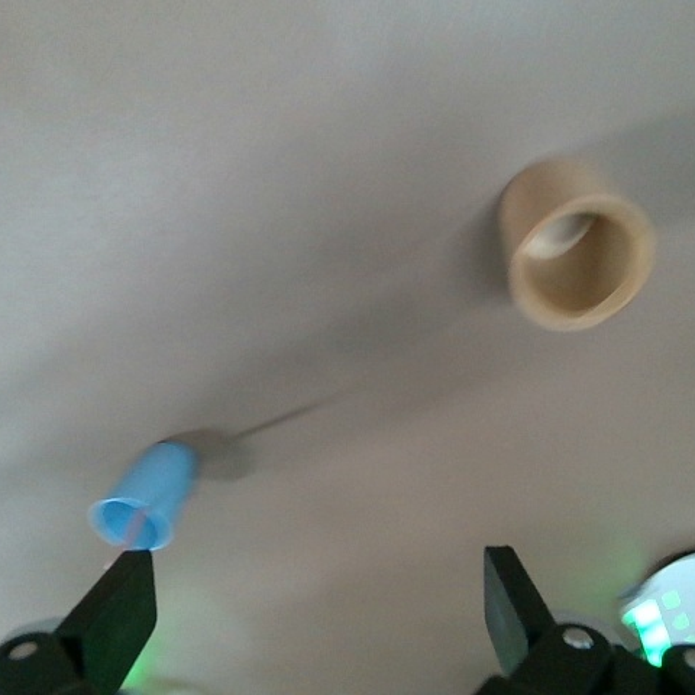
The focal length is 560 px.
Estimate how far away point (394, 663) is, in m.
0.822
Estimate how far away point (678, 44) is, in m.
0.380
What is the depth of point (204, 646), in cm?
87.7
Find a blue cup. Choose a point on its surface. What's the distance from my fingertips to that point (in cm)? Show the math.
Where the fingertips would meet: pixel (321, 553), depth ~ 16.4 cm
Blue cup: pixel (138, 517), depth ~ 58.4 cm
Forward = object depth - fingertip depth = 58.4 - 16.4 = 42.0 cm
Right of the fingertips ~ -22.0 cm
Down from the fingertips ~ 11.6 cm
Total distance = sqrt(forward**2 + right**2 + down**2) = sqrt(42.0**2 + (-22.0)**2 + 11.6**2) = 48.8 cm
